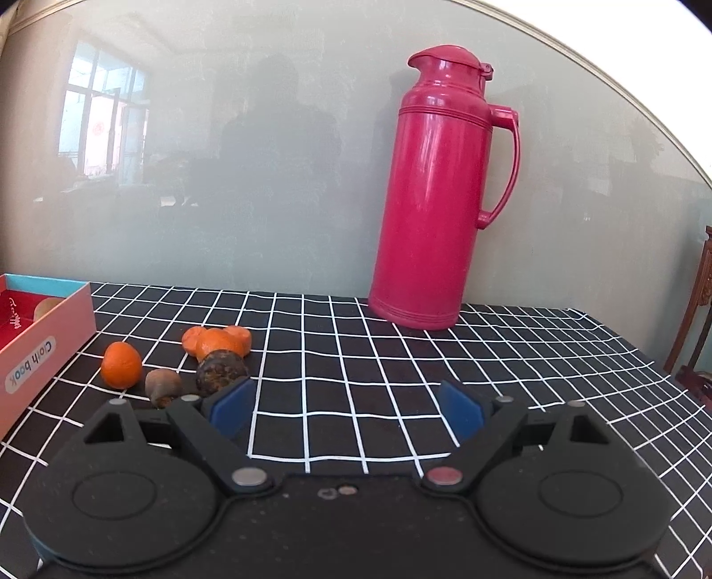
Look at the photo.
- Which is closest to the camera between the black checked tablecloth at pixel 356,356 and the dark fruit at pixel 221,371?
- The dark fruit
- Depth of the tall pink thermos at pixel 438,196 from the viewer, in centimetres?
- Approximately 38.1 centimetres
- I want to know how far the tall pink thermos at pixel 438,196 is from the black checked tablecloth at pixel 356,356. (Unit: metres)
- Approximately 0.215 metres
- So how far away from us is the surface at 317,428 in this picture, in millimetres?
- Approximately 237 millimetres
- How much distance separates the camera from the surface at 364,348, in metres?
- Approximately 0.363 metres
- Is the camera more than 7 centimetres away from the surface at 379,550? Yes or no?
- No
